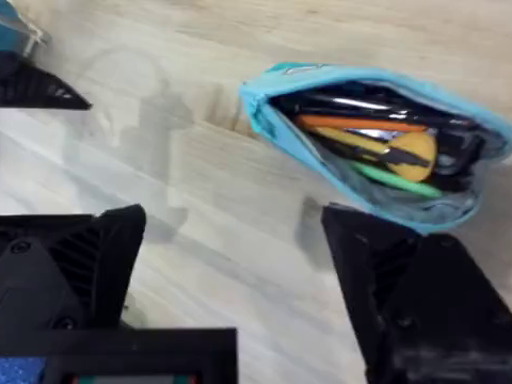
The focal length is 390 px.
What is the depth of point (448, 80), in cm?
34.8
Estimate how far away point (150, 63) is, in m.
0.507
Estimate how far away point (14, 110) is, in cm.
63.8
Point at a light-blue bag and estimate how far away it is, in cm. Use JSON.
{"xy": [431, 214], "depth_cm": 29.5}
